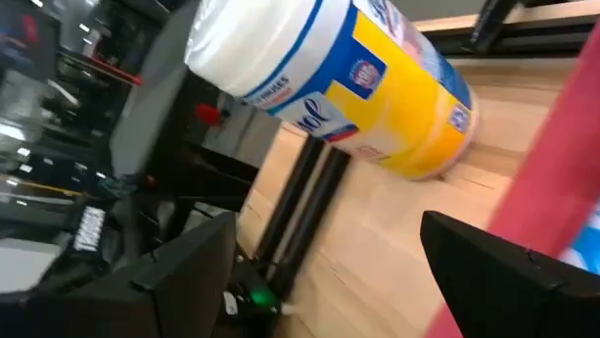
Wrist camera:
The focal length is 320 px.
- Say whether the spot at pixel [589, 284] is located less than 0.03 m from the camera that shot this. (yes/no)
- No
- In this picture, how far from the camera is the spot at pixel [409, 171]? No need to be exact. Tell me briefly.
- The z-distance from the camera to the spot at pixel [409, 171] is 0.27 m.
